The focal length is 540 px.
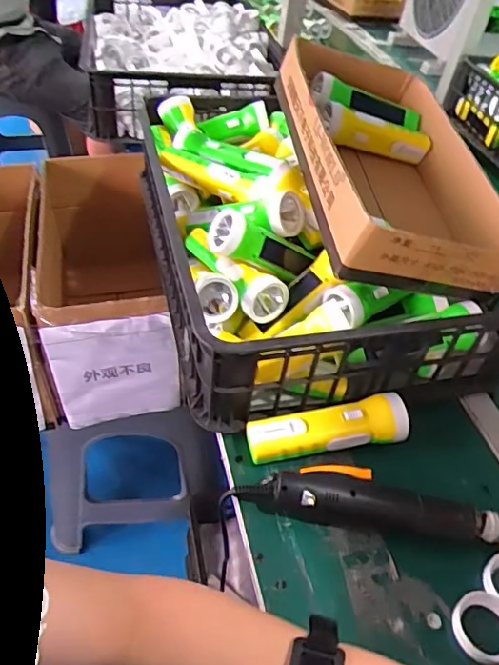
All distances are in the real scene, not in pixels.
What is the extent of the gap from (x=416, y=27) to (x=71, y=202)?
1206 mm

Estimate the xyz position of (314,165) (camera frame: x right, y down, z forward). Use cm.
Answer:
(7.7, -19.6, 62.8)

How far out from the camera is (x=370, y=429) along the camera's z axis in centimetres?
56.8

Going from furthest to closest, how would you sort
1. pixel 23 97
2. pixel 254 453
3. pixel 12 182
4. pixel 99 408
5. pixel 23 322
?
pixel 23 97, pixel 12 182, pixel 99 408, pixel 23 322, pixel 254 453

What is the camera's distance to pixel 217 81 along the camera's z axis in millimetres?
974

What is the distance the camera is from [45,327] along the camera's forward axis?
71.5cm

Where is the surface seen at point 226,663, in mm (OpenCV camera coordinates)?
(-16, 228, 368)

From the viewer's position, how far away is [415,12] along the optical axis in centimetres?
162.2

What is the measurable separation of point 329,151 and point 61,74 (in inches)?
51.06

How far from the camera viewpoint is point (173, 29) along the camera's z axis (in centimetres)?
123.4

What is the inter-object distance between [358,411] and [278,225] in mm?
240

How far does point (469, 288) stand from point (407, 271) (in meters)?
0.090

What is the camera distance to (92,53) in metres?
1.179

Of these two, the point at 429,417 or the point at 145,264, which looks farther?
the point at 145,264

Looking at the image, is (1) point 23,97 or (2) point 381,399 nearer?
(2) point 381,399

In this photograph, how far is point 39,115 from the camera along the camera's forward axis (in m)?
1.760

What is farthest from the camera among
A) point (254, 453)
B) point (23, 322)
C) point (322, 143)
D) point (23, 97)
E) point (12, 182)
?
point (23, 97)

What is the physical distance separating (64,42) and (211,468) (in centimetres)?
145.6

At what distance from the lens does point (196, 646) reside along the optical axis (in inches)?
14.62

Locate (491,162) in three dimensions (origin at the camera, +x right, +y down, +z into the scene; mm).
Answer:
(540, -378, 1192)

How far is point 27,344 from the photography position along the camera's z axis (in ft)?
2.382

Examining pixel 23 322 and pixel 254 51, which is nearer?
pixel 23 322

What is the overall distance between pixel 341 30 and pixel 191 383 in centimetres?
160.5
